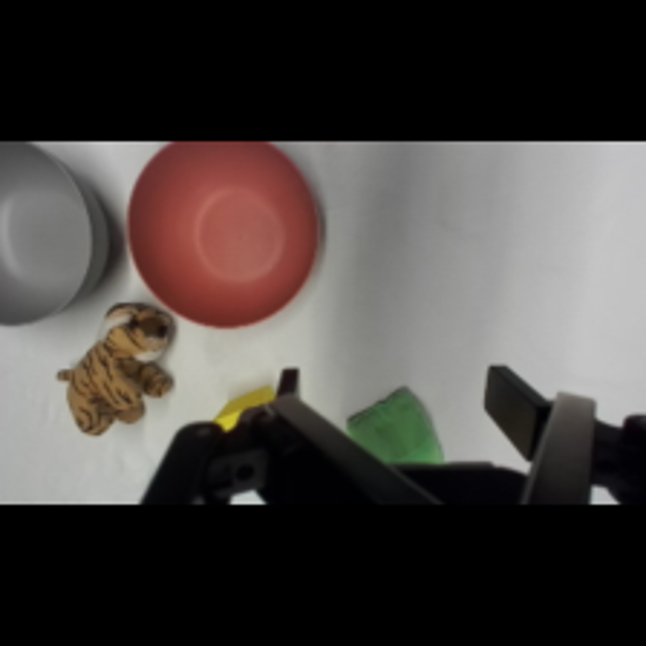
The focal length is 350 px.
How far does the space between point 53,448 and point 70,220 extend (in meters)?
0.269

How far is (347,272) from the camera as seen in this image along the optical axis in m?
0.372

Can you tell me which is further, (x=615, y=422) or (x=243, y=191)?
(x=615, y=422)

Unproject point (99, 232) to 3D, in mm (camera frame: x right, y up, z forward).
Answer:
(-214, 91, 332)

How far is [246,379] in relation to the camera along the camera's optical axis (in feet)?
1.298

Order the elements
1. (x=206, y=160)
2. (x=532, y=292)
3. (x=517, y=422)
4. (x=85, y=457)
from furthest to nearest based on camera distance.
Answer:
(x=85, y=457) → (x=532, y=292) → (x=206, y=160) → (x=517, y=422)

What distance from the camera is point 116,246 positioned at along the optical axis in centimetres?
37.4

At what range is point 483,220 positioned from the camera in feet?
1.178

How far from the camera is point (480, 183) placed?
0.353 m

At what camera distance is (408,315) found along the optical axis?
378mm

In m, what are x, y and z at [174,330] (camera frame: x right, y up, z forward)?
(-0.167, -0.003, 0.388)

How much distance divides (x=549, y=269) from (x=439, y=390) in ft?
0.561

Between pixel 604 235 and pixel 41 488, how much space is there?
701 mm

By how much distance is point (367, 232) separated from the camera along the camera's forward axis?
36.4 cm

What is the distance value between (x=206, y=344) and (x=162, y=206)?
0.487 feet

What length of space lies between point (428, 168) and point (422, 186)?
17 millimetres

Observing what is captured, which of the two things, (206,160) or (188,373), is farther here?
(188,373)

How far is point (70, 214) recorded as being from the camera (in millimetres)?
368

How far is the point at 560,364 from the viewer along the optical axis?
38.1cm

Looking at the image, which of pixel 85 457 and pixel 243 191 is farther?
pixel 85 457

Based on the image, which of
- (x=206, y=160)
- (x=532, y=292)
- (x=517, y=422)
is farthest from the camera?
(x=532, y=292)

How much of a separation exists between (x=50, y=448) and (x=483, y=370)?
1.685ft

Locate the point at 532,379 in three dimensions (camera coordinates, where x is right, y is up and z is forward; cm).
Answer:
(22.9, -5.7, 38.5)
